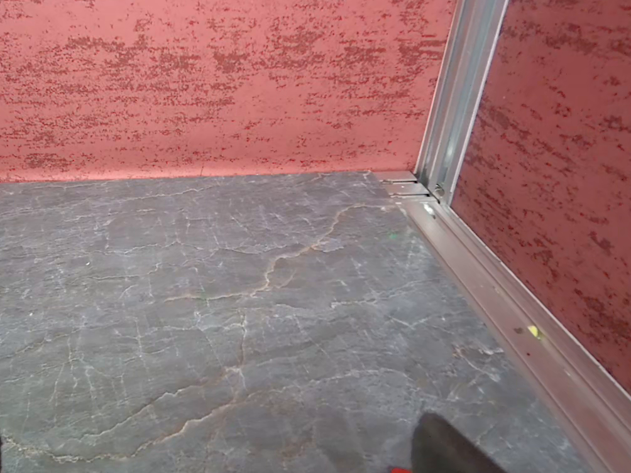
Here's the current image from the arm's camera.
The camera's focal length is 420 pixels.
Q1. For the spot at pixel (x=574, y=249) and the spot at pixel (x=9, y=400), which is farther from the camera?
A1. the spot at pixel (x=574, y=249)

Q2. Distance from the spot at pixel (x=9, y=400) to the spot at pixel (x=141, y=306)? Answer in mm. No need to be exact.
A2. roughly 102 mm

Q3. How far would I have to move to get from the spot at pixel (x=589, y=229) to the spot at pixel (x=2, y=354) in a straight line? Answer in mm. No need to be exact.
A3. roughly 443 mm

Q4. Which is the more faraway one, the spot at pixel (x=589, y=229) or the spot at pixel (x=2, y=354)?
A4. the spot at pixel (x=589, y=229)

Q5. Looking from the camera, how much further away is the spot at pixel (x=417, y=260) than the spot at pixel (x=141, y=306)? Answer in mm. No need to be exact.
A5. roughly 93 mm

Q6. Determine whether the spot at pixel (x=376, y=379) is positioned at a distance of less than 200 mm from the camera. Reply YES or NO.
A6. NO

